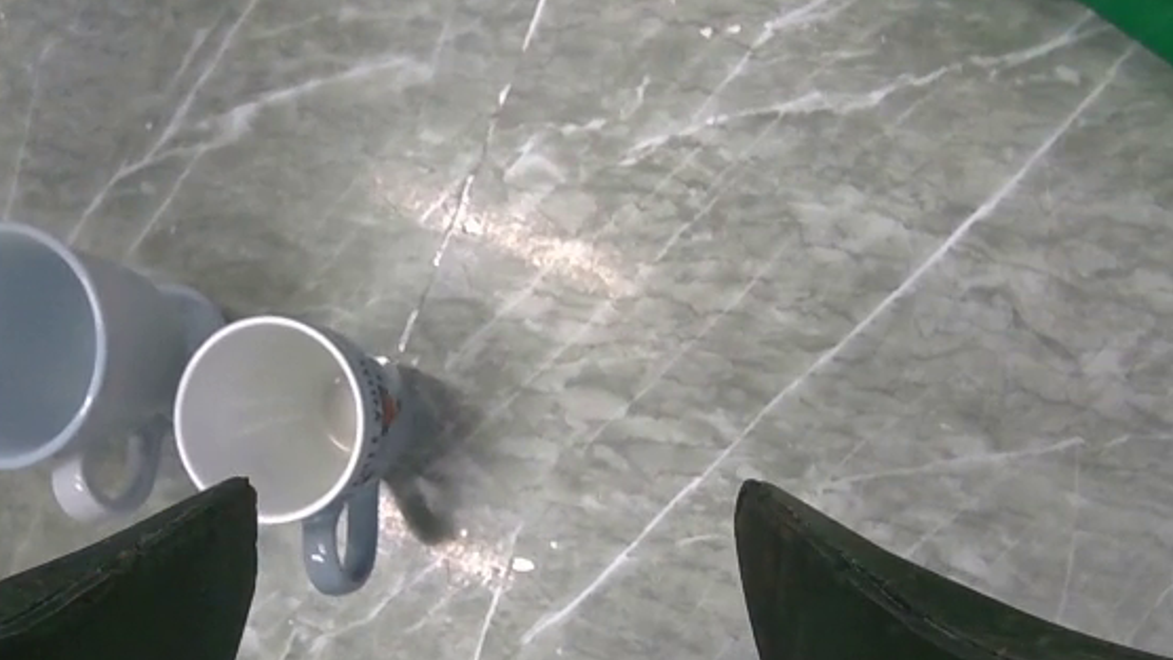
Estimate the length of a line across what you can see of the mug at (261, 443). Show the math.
Actual size ≈ 7.2 cm
Edge pixels: (174, 421), (380, 475)
Size in the image = sqrt((380 - 174)^2 + (475 - 421)^2) = 213 px
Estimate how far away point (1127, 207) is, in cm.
29.7
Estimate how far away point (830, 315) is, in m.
0.319
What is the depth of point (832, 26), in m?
0.319
